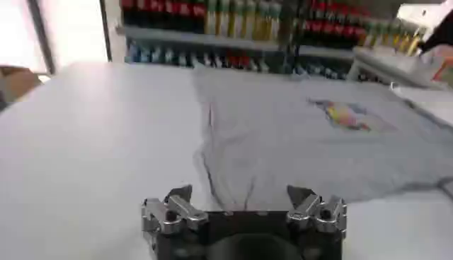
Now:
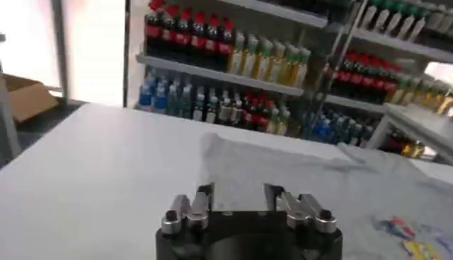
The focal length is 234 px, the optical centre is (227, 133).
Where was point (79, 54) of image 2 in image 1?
[60, 35]
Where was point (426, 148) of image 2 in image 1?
[400, 89]
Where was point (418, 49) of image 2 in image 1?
out of view
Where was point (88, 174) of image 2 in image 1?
[86, 100]
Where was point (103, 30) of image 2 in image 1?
[80, 7]
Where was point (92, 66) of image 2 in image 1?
[75, 46]
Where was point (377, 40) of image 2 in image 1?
out of view
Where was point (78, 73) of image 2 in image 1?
[62, 55]
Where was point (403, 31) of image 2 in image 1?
out of view
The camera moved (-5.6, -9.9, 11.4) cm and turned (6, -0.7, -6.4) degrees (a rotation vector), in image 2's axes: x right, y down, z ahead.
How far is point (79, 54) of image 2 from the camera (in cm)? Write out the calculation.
In image 1: (60, 35)
Lens distortion: small
Corrected for the turn = (60, 35) rotated by (-6, 0.7, 6.4) degrees = (81, 47)
Disparity in y = 47 − 54 = -7 px, too small to triangulate
Depth by eye ≈ 166.4 cm
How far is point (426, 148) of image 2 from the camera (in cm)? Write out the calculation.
In image 1: (400, 89)
Lens distortion: small
Corrected for the turn = (400, 89) rotated by (-6, 0.7, 6.4) degrees = (405, 133)
Disparity in x = 405 − 426 = -21 px
Pixels from centre = 405 − 227 = 178 px
Depth = (focal length × move right − pixels from centre × move ahead) / disparity = (234 × (-5.6) − 178 × 11.4) / (-21) = (-1310.4 − 2029.2) / (-21) = -3339.6 / (-21) = 159.0 cm
